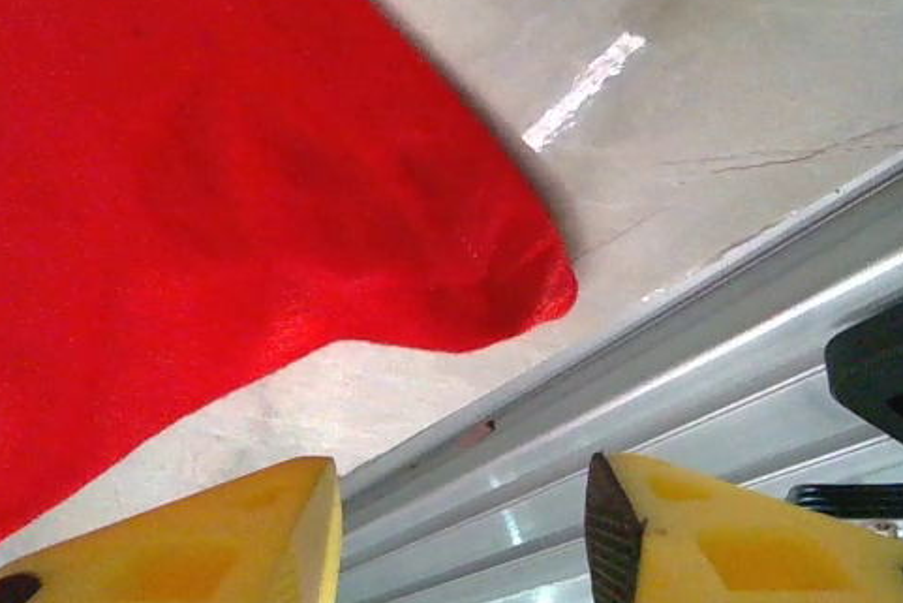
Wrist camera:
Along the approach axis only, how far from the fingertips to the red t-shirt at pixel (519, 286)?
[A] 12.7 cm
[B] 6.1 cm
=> B
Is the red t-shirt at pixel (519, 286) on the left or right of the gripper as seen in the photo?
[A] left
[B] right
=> B
